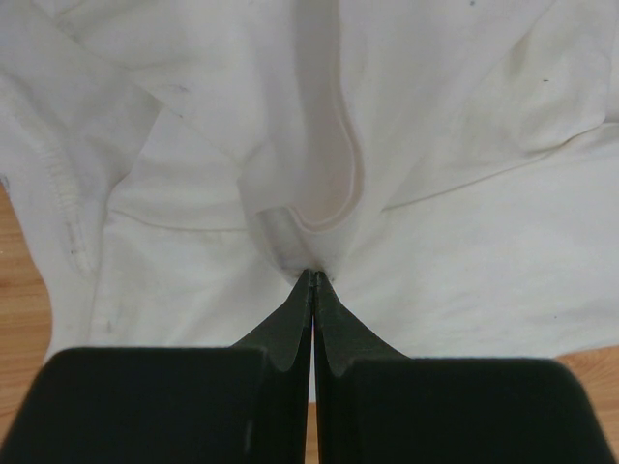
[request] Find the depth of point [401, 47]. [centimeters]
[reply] 15.9
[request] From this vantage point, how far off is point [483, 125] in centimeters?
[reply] 17.8
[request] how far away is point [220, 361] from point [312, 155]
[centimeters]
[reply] 14.7
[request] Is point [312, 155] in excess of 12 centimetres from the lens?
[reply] yes
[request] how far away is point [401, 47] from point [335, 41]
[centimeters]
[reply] 2.9
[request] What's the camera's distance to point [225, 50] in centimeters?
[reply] 15.6
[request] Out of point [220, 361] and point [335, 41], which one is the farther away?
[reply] point [335, 41]
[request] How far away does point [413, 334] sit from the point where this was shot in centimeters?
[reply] 21.2
